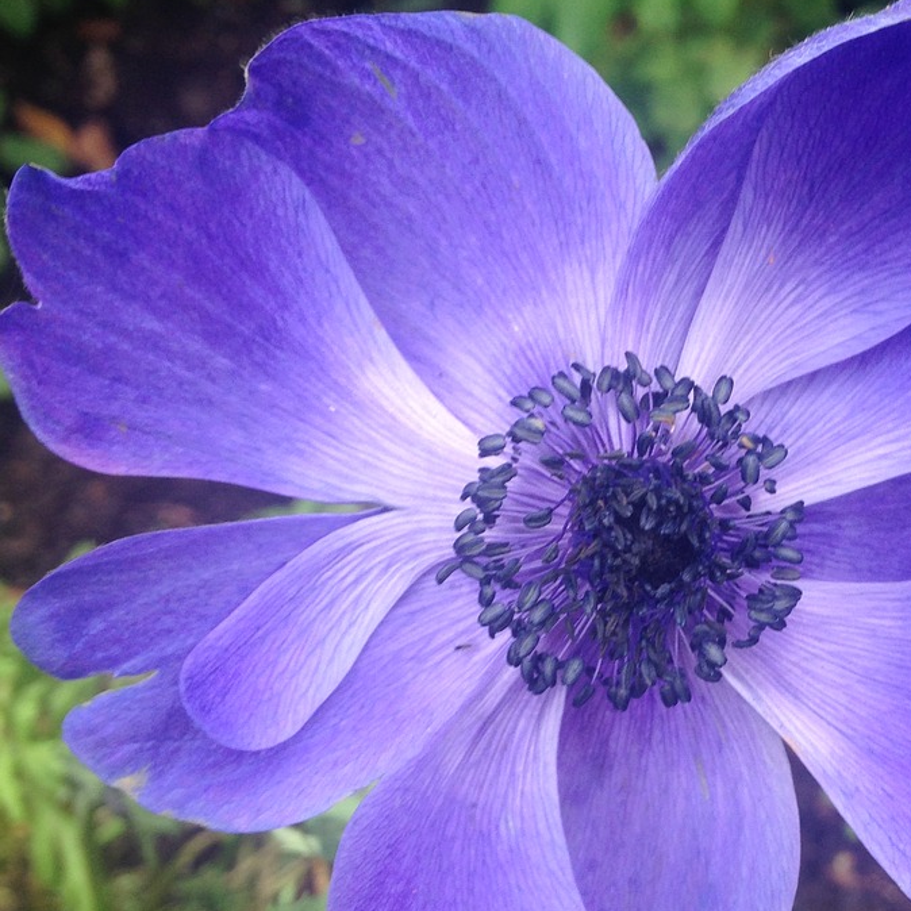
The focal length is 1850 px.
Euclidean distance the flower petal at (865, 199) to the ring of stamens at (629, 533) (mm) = 28
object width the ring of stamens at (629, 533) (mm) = 25
